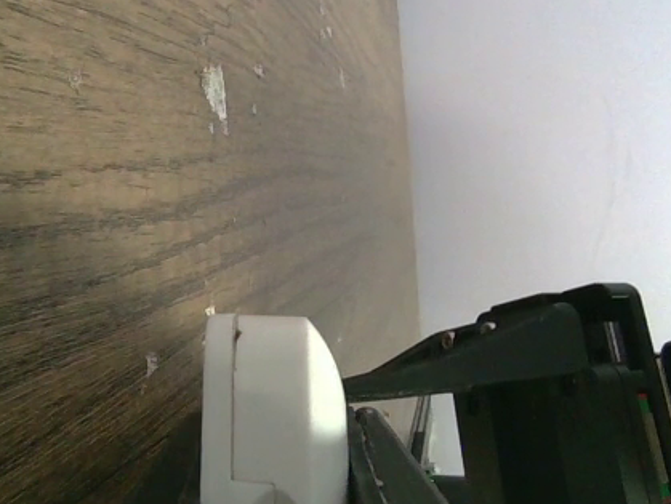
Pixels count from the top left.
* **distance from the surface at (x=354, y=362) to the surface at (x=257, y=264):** 6.5 in.
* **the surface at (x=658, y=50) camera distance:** 29.0 in.
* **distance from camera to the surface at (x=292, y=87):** 9.7 in.
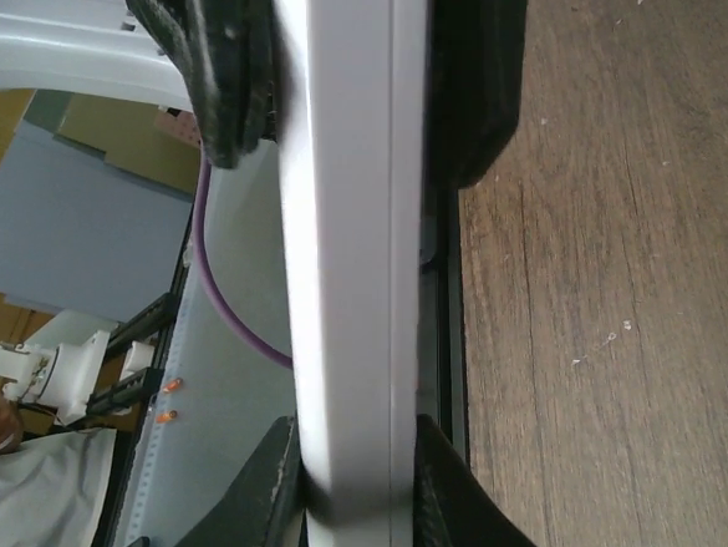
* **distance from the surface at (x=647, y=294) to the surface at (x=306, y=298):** 8.0 in.
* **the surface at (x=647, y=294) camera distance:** 8.4 in.
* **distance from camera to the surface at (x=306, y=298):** 2.4 in.
